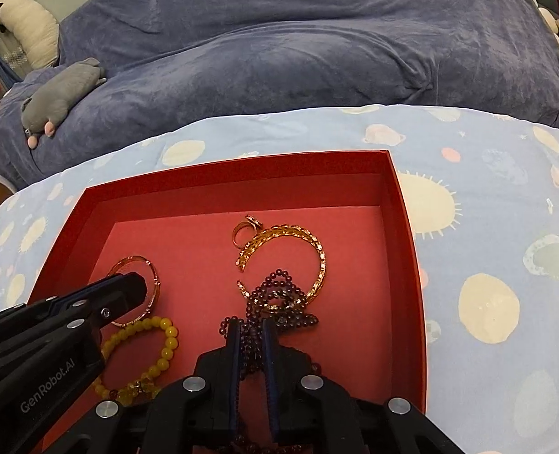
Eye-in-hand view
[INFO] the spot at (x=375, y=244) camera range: 0.173 metres
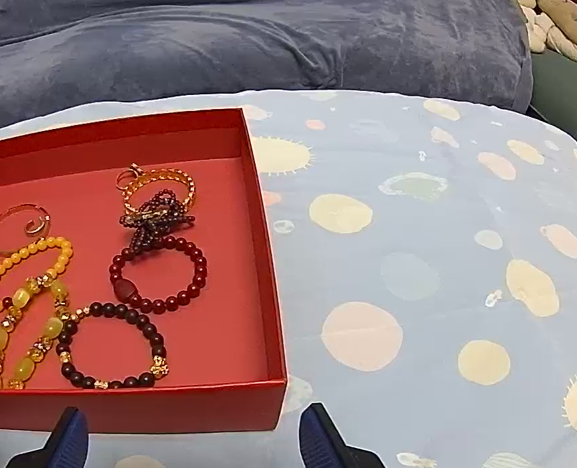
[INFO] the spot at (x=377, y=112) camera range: 0.455 metres
